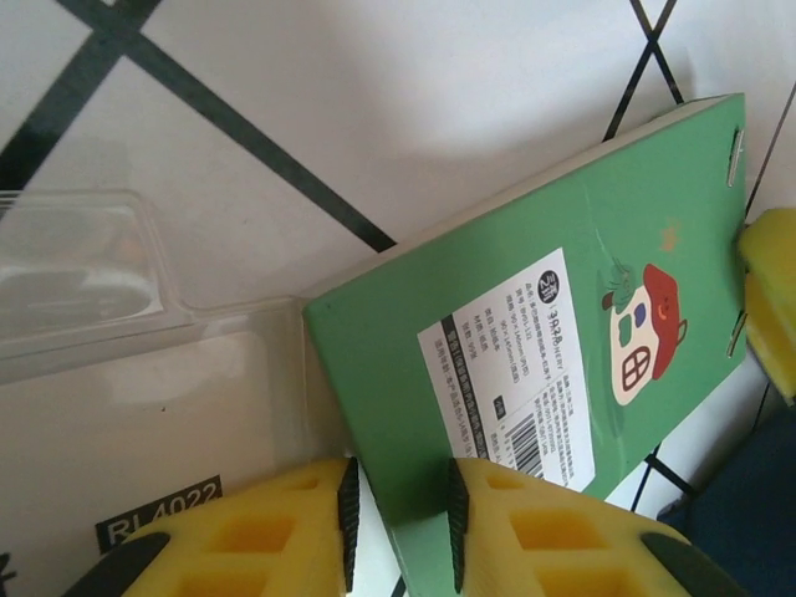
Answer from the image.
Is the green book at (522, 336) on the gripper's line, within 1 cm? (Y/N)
N.

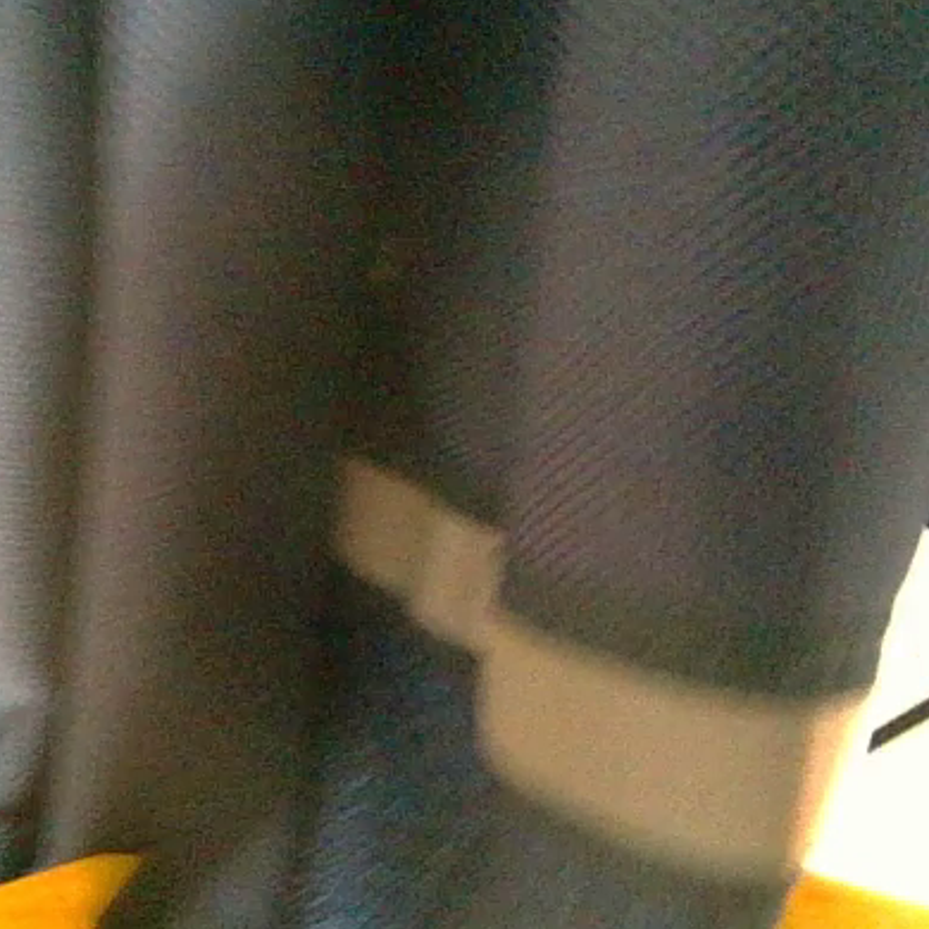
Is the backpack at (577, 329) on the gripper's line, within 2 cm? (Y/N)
N.

